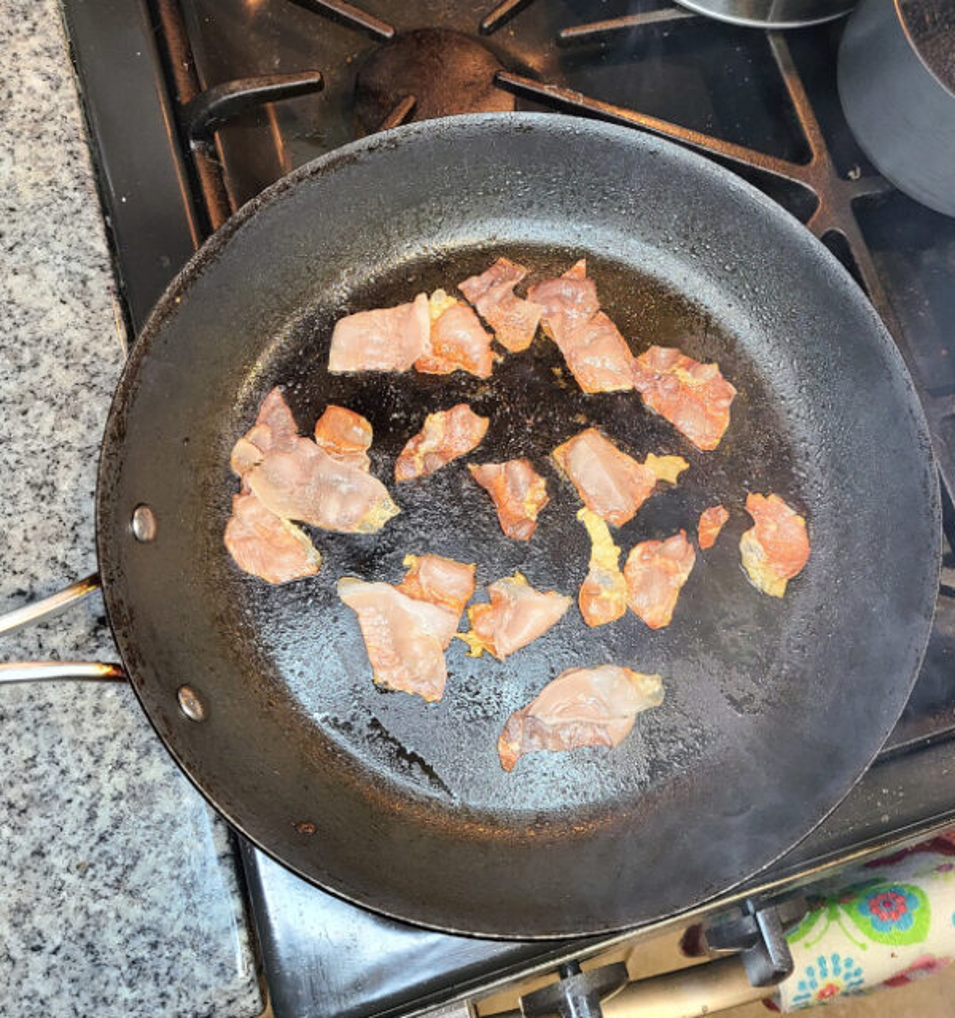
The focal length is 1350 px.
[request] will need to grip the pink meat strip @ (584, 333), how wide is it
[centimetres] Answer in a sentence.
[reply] The real width of the pink meat strip @ (584, 333) is roughly 2.2 cm.
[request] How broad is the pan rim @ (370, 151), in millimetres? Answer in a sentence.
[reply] The width across the pan rim @ (370, 151) works out to 304 mm.
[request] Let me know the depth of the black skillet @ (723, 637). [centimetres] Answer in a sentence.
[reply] The black skillet @ (723, 637) lies at roughly 52.6 cm from the camera.
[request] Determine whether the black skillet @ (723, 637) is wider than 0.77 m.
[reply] no
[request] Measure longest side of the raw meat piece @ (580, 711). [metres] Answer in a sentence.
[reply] The maximum extent of the raw meat piece @ (580, 711) is roughly 0.066 m.
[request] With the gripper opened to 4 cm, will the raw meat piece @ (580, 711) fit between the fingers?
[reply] yes
